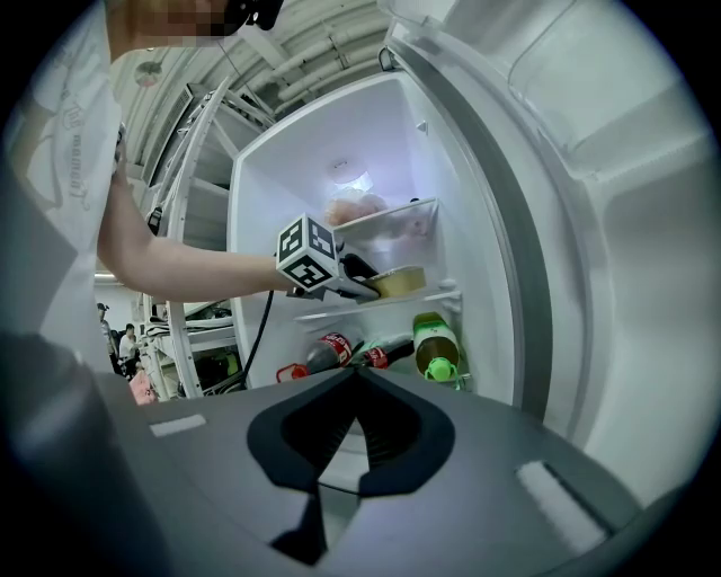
Question: Tell me the distance from the viewpoint to the point at [500, 342]. (Unit: m) Roughly is fine. Answer in a sentence.
Answer: I'd estimate 0.16 m.

Question: At what distance from the camera does the point at [266, 381] appear in m? Roughly is fine. Tell me briefly.
Answer: Somewhere near 0.32 m.

Question: depth from camera for the point at [417, 168]
(Unit: m) Roughly is fine. Answer in a sentence.
Answer: I'd estimate 0.40 m.

Question: Is the point at [497, 373] less than 0.31 m from the camera?
Answer: Yep.

Question: how far apart the point at [266, 381] and the point at [412, 210]
(Unit: m) Roughly is fine. Tell me briefly.
Answer: Best guess: 0.50 m.

